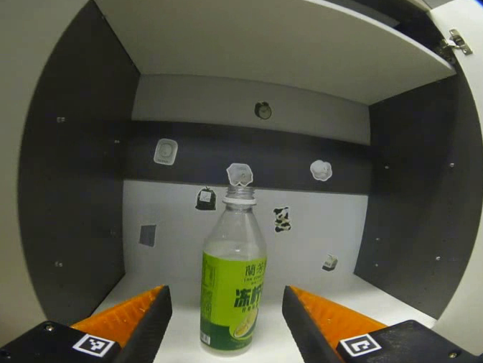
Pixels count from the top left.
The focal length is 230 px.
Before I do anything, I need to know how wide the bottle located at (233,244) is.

The bottle located at (233,244) is approximately 5.6 centimeters in width.

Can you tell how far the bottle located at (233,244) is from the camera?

The picture puts the bottle located at (233,244) at a depth of 19.4 centimeters.

